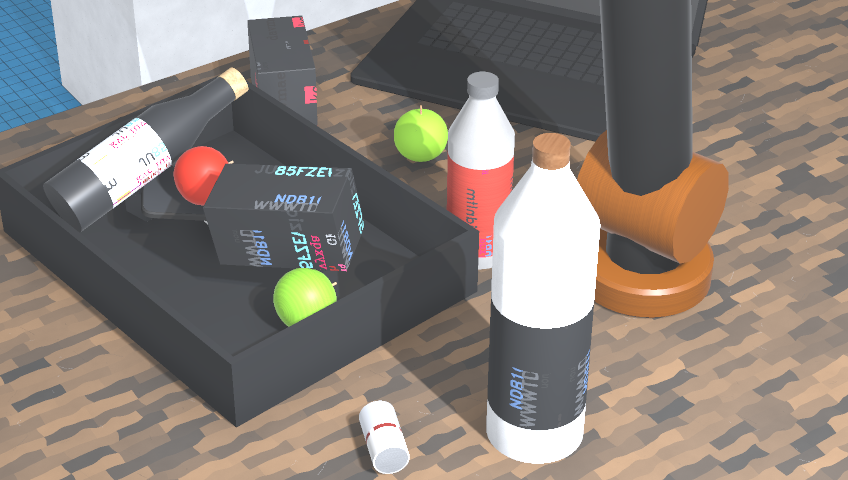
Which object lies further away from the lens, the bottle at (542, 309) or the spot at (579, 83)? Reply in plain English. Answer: I'd go with the spot at (579, 83).
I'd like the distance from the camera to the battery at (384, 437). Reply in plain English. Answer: About 1.54 metres.
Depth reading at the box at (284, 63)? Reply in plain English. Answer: Its depth is about 1.96 metres.
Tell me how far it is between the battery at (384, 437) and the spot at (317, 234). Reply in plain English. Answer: They're about 0.22 metres apart.
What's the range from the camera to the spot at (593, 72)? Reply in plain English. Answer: About 2.07 metres.
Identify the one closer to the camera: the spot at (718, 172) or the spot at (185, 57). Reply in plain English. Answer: Should be the spot at (718, 172).
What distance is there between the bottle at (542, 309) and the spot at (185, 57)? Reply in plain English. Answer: About 1.78 metres.
